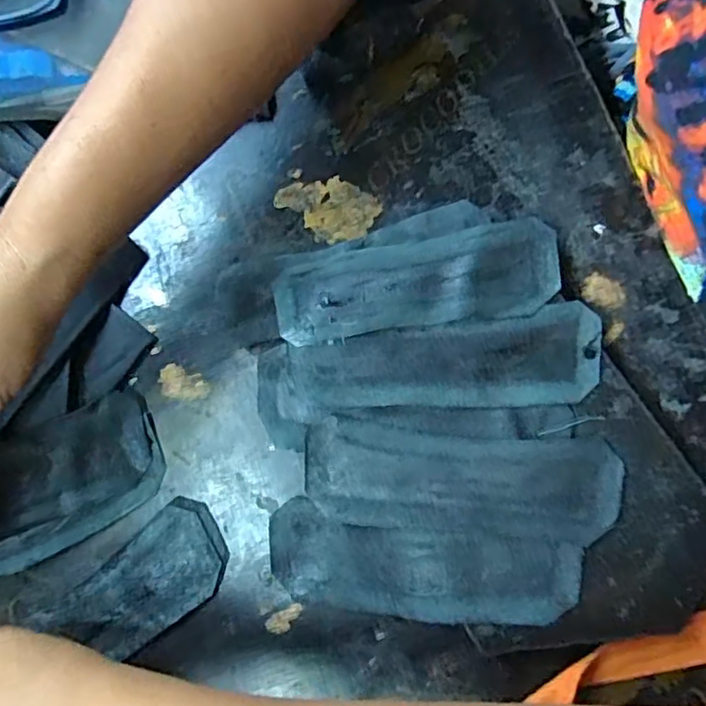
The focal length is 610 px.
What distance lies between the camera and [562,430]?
0.295 meters

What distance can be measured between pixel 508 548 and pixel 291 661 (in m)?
0.127

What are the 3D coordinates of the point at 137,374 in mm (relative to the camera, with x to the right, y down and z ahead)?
(-123, 12, 350)

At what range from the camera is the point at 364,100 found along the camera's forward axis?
365 millimetres

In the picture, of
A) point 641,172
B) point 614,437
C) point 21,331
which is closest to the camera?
point 21,331

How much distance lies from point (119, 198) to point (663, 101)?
226mm

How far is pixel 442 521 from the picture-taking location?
29.5 centimetres

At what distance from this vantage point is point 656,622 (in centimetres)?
27.9

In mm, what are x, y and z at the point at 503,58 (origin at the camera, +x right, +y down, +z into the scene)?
(88, -172, 359)

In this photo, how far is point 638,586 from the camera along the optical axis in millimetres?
282

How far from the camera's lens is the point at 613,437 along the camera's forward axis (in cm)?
29.6

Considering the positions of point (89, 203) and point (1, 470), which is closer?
point (89, 203)

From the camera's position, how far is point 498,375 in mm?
303

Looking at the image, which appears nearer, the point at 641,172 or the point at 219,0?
the point at 219,0

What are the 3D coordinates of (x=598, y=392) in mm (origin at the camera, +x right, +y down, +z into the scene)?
(119, 19, 299)

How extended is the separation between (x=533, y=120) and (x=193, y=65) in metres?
0.194

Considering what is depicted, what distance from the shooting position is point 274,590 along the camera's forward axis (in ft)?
1.057

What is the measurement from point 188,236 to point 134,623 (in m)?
0.215

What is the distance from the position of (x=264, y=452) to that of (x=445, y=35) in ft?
0.872

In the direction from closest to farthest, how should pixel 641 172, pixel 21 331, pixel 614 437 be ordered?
pixel 21 331, pixel 614 437, pixel 641 172

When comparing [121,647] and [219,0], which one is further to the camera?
[121,647]

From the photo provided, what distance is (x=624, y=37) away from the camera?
578 mm

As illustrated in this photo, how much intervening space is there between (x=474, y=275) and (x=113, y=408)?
0.677 ft
